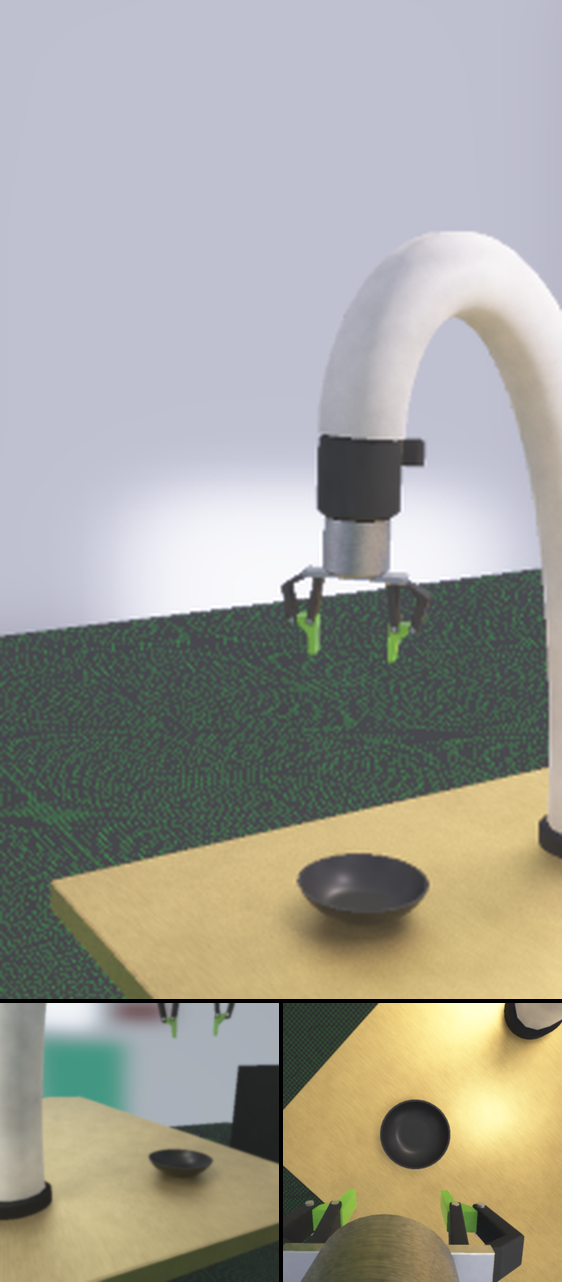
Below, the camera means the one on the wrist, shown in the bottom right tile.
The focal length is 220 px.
[request] Is the distance from the camera to the spot at column 552, row 1111 greater than the distance to the spot at column 284, row 1035? Reply YES or NO.
[reply] NO
[request] How much distance separates the camera from the bowl at pixel column 415, row 1134? No need to be exact.
[reply] ~38 cm
[request] How far off is the spot at column 532, row 1052 from whoever took this picture? No need to be exact.
[reply] ~37 cm
[request] How far back from the lens is the spot at column 446, row 1197? No need to be exact.
[reply] ~15 cm
